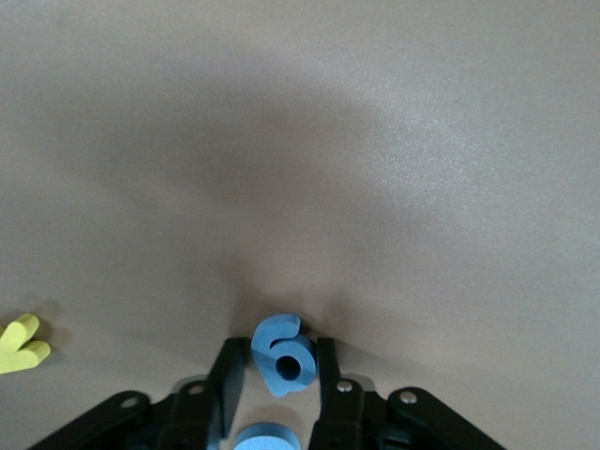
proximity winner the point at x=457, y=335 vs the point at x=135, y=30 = the point at x=135, y=30
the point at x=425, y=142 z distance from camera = 5 inches
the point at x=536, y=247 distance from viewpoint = 6 inches
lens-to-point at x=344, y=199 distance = 6 inches
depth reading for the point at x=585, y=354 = 6 inches
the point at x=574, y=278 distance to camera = 6 inches
